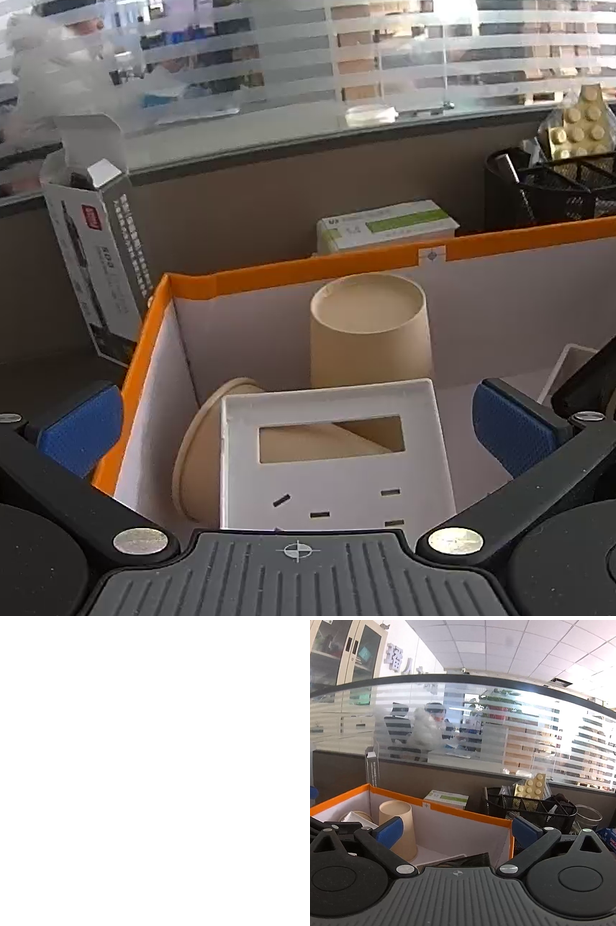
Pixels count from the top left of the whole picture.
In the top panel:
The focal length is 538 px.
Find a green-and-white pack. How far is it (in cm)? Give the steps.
Location: (386, 223)
Edges: (316, 236), (449, 216)
Size in the image = sqrt((449 - 316)^2 + (236 - 216)^2) = 134 px
Physical size ≈ 9.8 cm
Depth = focal length * physical size / size in the image = 538 * 9.8 / 134 = 39.3 cm
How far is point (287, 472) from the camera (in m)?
0.195
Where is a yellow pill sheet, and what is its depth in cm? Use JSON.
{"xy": [583, 125], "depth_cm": 39.8}
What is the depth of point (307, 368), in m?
0.293
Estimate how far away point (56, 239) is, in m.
0.358
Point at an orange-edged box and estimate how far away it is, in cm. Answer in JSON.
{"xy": [372, 254], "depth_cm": 26.9}
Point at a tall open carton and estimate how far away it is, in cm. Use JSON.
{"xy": [101, 248], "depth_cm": 31.0}
